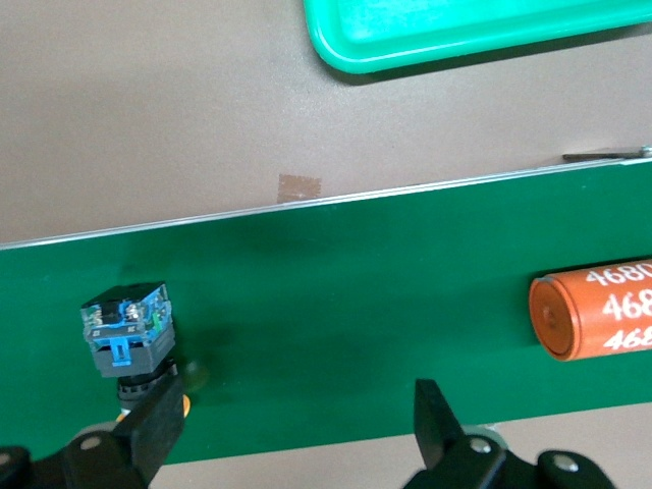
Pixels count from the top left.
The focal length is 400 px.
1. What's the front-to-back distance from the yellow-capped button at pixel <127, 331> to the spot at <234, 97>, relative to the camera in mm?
70 millimeters
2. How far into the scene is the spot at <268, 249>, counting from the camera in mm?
214 millimeters
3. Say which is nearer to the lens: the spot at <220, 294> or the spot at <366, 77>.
The spot at <220, 294>
